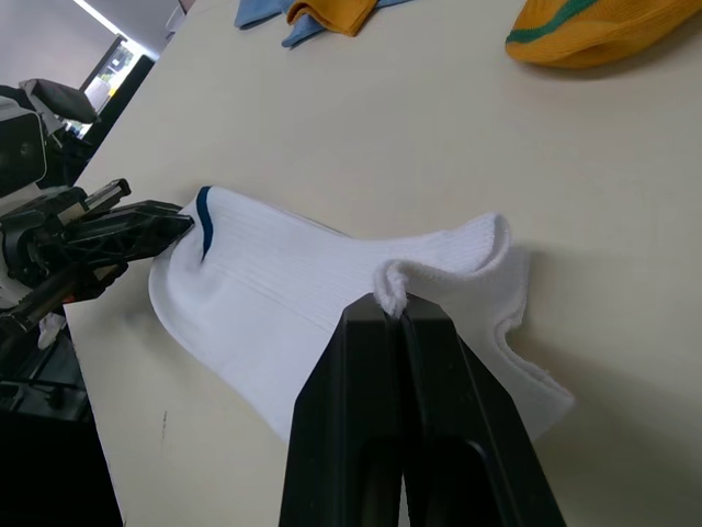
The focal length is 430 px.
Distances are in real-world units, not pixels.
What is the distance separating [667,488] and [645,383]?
0.021 metres

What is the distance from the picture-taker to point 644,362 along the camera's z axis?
0.326 feet

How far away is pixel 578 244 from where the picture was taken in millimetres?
122

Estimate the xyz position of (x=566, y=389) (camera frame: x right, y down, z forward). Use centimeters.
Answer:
(5.5, 3.2, 10.7)

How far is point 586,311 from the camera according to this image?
0.369ft

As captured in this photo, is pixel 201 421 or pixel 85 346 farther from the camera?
pixel 85 346

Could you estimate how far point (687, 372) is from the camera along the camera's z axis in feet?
0.308

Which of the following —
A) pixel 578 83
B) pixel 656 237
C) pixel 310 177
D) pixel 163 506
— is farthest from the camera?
pixel 310 177

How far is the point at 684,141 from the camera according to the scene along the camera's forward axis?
11.7 cm

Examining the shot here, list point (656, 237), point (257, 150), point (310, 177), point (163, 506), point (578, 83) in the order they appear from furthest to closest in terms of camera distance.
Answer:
point (257, 150)
point (310, 177)
point (163, 506)
point (578, 83)
point (656, 237)

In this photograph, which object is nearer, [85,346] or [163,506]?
[163,506]

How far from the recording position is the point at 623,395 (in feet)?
0.325

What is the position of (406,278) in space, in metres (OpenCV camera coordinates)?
(0.014, 0.004, 0.103)

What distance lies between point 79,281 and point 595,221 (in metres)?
0.263

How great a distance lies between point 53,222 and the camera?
23.9 cm

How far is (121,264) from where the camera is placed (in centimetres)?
27.0

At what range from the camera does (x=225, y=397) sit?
191mm

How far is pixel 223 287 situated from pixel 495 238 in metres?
0.145

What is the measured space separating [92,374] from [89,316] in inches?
2.66

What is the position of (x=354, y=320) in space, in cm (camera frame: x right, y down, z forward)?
(0.1, 1.0, 7.7)

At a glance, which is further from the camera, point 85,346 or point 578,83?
point 85,346

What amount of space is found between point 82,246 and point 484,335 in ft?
0.740

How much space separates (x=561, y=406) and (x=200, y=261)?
0.191 m
